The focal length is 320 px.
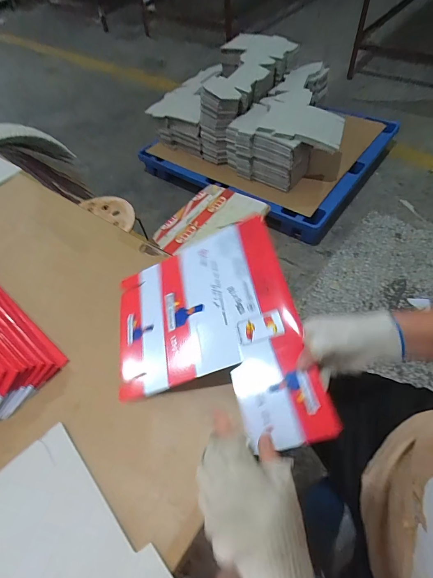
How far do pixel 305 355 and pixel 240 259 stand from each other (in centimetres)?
17.7

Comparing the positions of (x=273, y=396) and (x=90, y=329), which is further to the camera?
(x=90, y=329)

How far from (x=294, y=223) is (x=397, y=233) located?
0.492 meters

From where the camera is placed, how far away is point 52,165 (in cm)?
107.5

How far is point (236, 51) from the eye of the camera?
5.268ft

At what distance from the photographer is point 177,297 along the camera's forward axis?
524 mm

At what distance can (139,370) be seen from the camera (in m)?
0.493

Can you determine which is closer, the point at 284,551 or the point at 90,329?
the point at 284,551

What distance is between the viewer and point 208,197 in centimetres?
94.4

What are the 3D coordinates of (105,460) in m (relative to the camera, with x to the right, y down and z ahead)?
(-0.154, 0.237, 0.438)

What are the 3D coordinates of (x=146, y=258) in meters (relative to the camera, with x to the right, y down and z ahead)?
(-0.139, -0.060, 0.632)

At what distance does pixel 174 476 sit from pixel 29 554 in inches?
7.45

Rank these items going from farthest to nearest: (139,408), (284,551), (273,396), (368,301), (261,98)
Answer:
(261,98) → (368,301) → (139,408) → (273,396) → (284,551)

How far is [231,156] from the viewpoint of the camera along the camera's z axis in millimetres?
1531

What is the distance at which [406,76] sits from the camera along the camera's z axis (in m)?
2.213

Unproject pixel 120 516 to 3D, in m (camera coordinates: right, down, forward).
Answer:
(-0.120, 0.285, 0.396)

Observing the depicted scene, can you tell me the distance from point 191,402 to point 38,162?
0.994 m

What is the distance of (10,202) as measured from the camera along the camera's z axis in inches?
29.52

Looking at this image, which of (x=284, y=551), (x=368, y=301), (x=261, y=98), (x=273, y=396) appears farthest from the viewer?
(x=261, y=98)

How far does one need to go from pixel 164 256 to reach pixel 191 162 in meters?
1.259

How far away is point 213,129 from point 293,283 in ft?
2.653

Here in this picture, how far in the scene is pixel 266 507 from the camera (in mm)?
288

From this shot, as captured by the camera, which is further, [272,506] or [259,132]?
[259,132]
